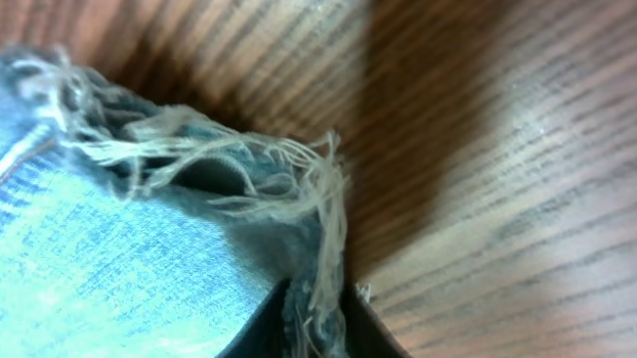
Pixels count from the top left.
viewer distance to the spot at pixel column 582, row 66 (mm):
52
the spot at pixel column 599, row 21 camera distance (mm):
48
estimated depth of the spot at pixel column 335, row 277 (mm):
83
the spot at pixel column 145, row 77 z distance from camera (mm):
64
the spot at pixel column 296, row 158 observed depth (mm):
69
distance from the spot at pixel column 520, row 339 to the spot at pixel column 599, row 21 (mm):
87
